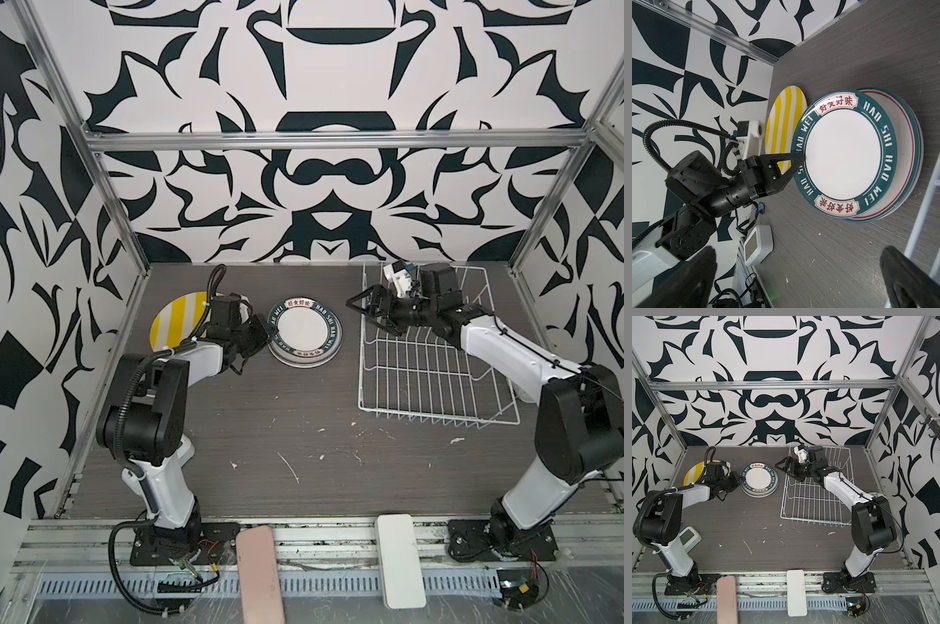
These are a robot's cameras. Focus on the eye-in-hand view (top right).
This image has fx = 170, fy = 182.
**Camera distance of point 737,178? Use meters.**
Maybe 0.318 meters.

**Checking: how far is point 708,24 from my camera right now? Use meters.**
Somewhere near 0.618 meters.

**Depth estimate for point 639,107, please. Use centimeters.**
Estimated at 58.7 centimeters.

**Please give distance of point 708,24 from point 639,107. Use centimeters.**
Around 34.1 centimeters, point to point.

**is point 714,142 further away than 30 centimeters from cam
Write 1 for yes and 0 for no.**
1

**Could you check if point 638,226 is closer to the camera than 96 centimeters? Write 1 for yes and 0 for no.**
1

